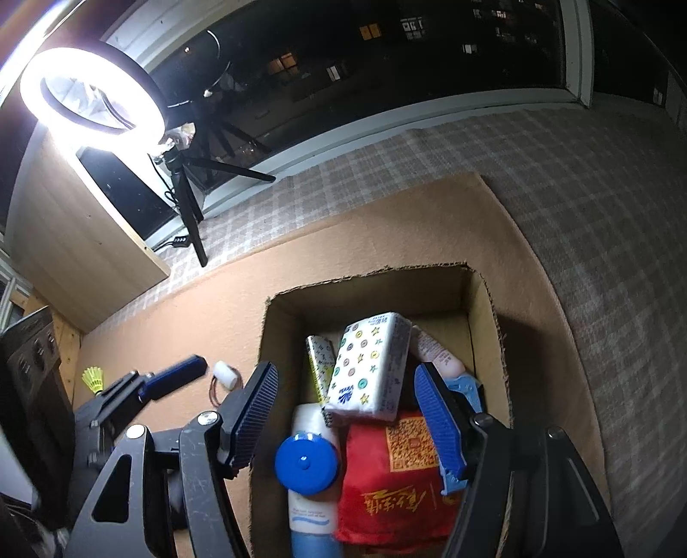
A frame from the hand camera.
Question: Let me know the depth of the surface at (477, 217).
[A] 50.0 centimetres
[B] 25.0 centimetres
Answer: [B]

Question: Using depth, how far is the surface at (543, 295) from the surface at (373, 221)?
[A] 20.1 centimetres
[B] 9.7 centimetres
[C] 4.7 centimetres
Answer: [A]

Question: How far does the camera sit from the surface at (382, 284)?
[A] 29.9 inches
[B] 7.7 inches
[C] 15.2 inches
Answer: [B]

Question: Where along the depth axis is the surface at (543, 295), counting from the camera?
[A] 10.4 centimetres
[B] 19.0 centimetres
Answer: [B]

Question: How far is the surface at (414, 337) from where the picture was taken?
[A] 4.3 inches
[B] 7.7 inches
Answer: [B]

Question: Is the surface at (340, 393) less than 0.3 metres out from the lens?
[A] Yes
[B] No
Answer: [A]

